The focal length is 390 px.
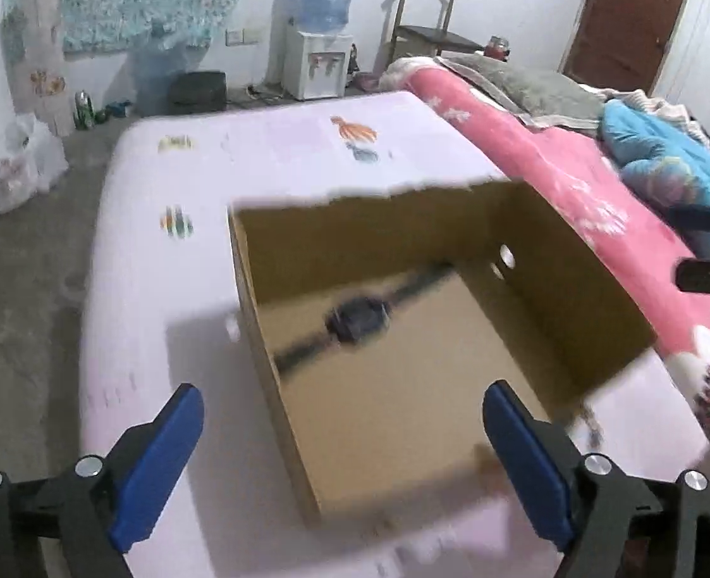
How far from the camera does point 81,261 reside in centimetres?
93.3

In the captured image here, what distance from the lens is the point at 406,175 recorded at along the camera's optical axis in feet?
1.80

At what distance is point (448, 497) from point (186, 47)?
1.95m

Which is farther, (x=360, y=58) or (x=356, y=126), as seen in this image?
(x=360, y=58)

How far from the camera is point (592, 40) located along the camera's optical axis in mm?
2083

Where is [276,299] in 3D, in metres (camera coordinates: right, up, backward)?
(-0.074, -0.009, -0.360)

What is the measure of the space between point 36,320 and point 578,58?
3.54 meters

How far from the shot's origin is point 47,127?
1116 millimetres

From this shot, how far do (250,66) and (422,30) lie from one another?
0.95 metres

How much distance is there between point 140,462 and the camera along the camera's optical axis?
0.07 metres

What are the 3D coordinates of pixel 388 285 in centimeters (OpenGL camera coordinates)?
(3.4, 0.3, -39.6)

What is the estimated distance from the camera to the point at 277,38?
1.68m

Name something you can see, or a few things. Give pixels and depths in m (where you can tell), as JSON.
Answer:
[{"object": "pale pink table", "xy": [279, 154], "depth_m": 0.542}, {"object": "open cardboard box", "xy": [563, 287], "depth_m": 0.350}, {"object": "dark wristwatch", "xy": [358, 319], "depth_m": 0.350}, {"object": "water dispenser", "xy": [317, 40]}, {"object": "pink flowered blanket", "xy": [563, 180], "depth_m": 0.556}]

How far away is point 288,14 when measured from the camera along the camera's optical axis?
1586mm

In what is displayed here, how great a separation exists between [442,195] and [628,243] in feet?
1.14

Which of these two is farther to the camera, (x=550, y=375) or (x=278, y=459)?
(x=550, y=375)

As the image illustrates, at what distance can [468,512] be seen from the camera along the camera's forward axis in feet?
0.85

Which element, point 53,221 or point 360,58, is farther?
point 360,58
